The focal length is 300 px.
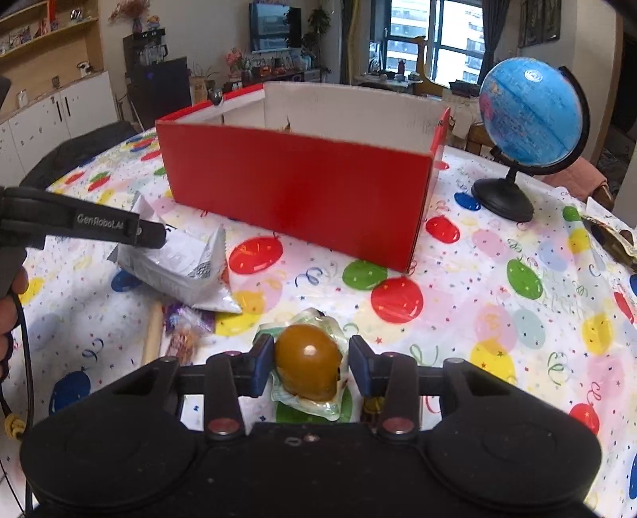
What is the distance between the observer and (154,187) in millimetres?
369

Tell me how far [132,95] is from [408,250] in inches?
107.88

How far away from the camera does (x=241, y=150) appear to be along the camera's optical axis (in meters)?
0.229

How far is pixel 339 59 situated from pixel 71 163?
453.7cm

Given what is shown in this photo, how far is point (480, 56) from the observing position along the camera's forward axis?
3.055m

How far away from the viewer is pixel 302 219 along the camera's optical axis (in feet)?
0.839

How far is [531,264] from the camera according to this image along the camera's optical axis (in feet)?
0.828

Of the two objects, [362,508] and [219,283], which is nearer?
[362,508]

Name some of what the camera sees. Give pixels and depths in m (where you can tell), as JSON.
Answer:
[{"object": "red box", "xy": [295, 188], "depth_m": 0.232}, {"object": "blue globe", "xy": [530, 111], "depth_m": 0.211}, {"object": "beige stick", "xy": [152, 338], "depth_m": 0.187}, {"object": "purple-wrapped sweet", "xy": [188, 318], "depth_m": 0.195}, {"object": "clear wrapper", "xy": [306, 363]}, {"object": "dark gold wrapper", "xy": [613, 235]}]

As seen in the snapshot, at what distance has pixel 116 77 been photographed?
167.8cm

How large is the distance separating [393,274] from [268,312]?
0.355ft

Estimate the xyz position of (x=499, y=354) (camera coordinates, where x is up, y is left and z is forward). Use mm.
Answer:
(-62, -138, 183)

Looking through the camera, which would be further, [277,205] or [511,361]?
[277,205]

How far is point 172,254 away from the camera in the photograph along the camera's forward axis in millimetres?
190

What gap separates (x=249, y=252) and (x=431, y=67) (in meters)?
5.057

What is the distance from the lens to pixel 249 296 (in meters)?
0.227

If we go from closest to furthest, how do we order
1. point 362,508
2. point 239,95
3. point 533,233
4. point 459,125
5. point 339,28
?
1. point 362,508
2. point 533,233
3. point 239,95
4. point 459,125
5. point 339,28

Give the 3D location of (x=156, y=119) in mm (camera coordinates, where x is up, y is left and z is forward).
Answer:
(1252, 1297, 1969)
